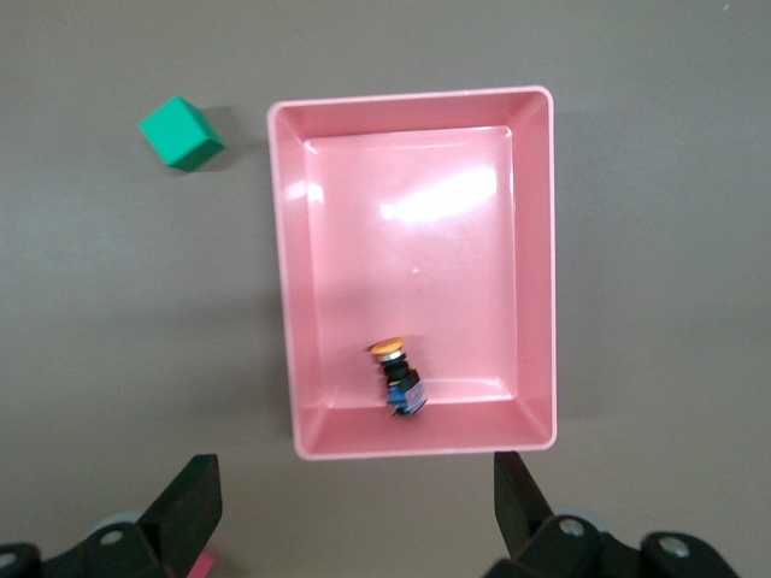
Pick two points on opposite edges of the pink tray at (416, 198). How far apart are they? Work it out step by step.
True size ≈ 32.1 cm
Opposite edges: (409, 95), (430, 453)
Size in pixels = √((430 - 409)² + (453 - 95)²) = 359 px
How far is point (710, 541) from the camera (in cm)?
53.9
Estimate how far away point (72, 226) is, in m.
0.511
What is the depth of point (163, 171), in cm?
50.2
